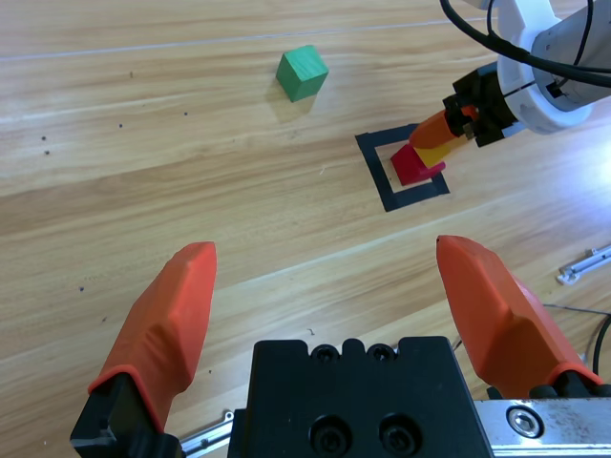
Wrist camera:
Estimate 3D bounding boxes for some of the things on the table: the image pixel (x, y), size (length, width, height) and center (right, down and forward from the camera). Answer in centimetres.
- green cube: [302, 72]; [4.7, 4.3, 4.1]; [-0.6, -17.7, 43.9] cm

